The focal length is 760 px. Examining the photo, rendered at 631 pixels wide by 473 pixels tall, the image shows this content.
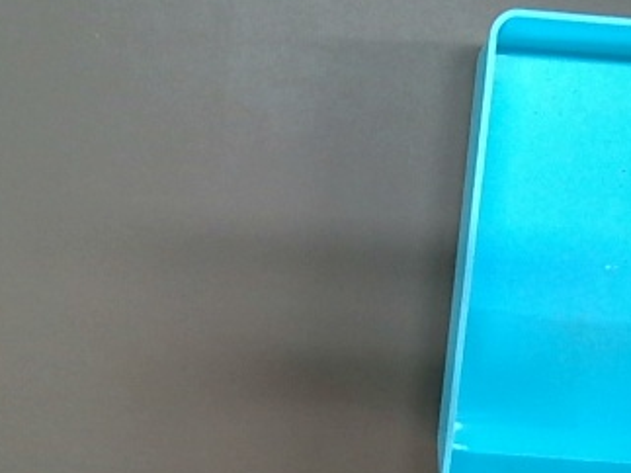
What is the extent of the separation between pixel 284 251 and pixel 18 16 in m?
0.24

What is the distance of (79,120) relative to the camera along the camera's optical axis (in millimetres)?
545

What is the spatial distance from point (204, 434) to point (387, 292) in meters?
0.18

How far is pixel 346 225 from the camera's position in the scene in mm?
547

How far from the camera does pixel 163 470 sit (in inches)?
22.95

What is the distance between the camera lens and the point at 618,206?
537mm

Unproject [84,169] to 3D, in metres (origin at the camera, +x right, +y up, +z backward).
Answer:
(-0.165, 0.048, -0.550)

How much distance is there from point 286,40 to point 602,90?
22.2 cm

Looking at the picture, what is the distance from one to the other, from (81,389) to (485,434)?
31.2 centimetres

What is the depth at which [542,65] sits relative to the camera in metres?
0.53

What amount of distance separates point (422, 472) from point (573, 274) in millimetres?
189

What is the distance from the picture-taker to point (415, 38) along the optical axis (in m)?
0.53

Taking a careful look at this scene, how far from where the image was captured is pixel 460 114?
0.53 m

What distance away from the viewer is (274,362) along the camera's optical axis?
22.26 inches

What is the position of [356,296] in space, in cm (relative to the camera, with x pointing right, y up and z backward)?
(3.0, -4.4, -55.5)

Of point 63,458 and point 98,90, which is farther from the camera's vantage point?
point 63,458

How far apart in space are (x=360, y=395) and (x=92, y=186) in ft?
0.82

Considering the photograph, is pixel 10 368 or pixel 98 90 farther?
pixel 10 368

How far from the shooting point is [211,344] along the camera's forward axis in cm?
56.5

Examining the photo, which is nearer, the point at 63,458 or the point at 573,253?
the point at 573,253

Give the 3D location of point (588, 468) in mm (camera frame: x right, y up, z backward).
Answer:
(207, -175, -555)
